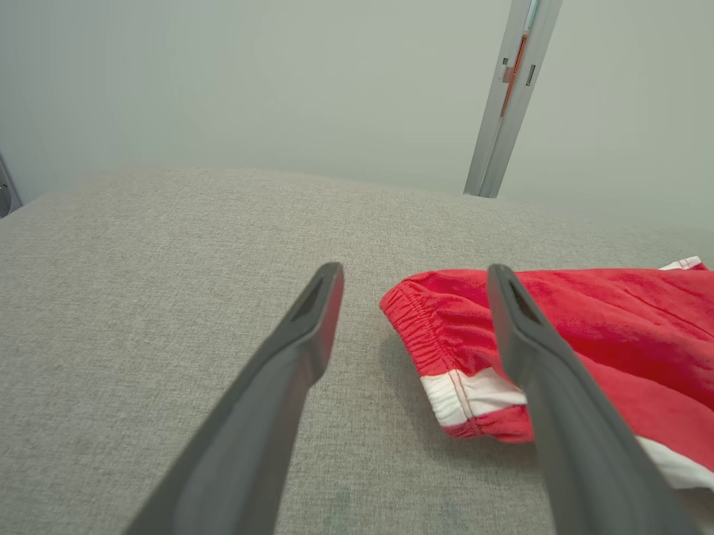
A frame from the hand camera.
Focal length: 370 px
The depth of pixel (457,392) exceeds that of pixel (526,326) by 0.084 m.
Of pixel (682,125) and pixel (685,402), the one farther from the camera is pixel (682,125).
The scene depth at the waistband at (412,320) is 0.179 m.
Checking pixel (123,67) against pixel (282,270), the farther from the camera turns out to be pixel (123,67).
The waistband at (412,320) lies at a distance from pixel (452,403) of about 0.043 m.
Measured from the camera, pixel (452,403) is 0.158 m away.
